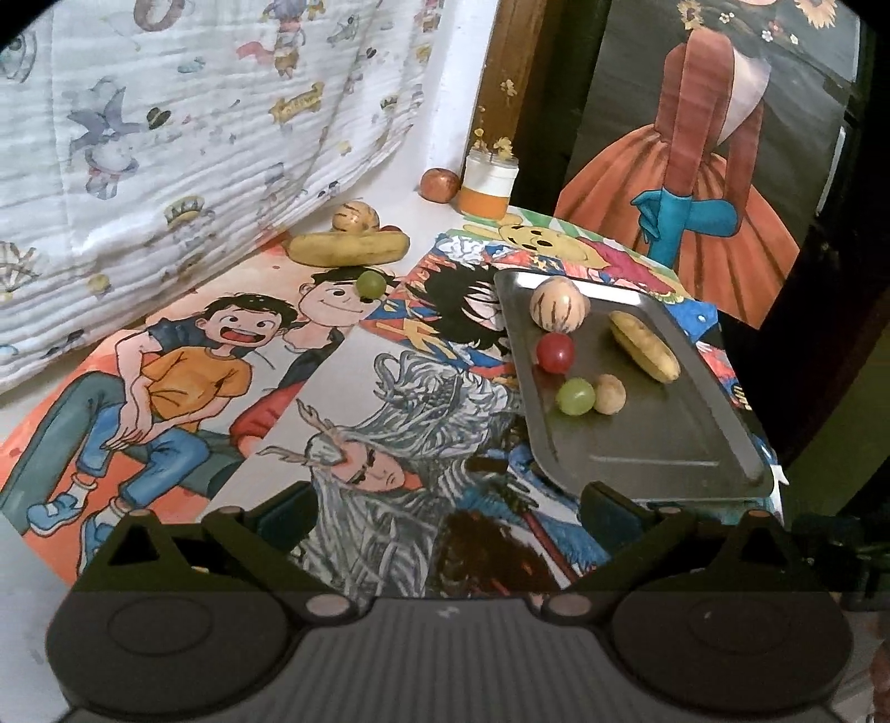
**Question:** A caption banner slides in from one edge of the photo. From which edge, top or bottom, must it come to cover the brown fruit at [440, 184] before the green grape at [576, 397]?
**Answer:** Top.

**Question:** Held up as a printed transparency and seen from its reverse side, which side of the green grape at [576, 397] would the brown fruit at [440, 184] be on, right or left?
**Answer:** Right.

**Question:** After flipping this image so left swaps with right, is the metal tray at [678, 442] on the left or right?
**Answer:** Left.

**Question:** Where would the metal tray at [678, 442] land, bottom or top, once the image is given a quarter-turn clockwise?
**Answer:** Bottom.

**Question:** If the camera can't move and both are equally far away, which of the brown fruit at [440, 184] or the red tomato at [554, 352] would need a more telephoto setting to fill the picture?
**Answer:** The red tomato.

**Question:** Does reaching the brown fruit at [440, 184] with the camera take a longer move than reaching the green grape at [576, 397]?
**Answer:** Yes.

